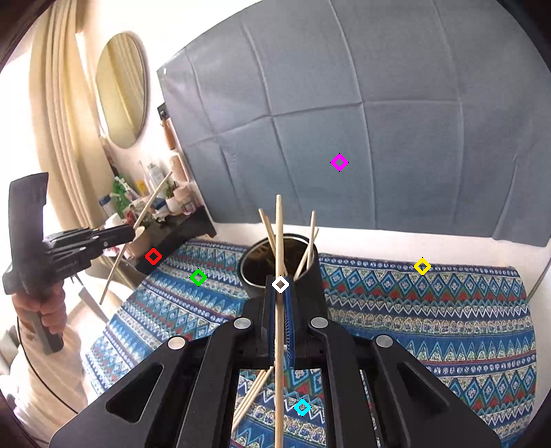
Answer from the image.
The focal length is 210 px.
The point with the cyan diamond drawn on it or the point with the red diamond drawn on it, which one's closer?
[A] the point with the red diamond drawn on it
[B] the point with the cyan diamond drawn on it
B
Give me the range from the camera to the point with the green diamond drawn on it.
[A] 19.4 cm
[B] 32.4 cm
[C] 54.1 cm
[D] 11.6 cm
C
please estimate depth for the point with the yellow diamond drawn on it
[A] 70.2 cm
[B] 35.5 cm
B
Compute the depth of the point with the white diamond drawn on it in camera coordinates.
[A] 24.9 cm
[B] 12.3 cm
B
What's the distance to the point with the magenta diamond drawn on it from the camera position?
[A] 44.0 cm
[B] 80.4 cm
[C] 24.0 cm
A
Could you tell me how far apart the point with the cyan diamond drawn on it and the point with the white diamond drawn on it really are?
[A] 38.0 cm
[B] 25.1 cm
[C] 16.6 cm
B
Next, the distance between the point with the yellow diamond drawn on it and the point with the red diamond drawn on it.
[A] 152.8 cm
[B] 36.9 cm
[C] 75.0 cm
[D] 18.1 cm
C
